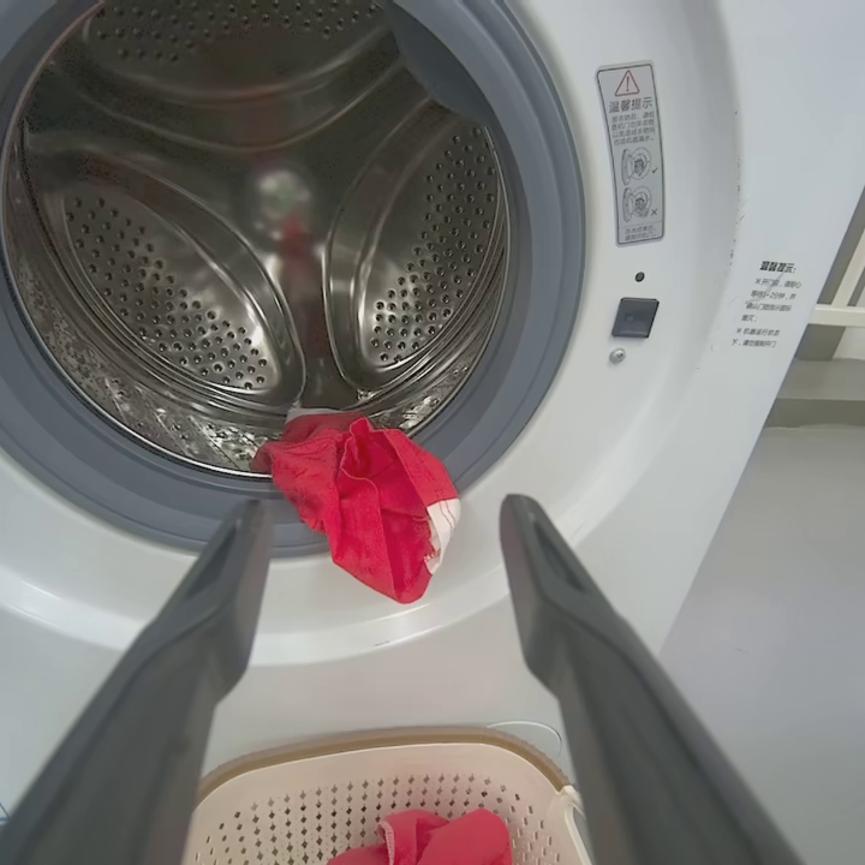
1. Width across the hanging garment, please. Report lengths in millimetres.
75
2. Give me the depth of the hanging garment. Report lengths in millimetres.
333
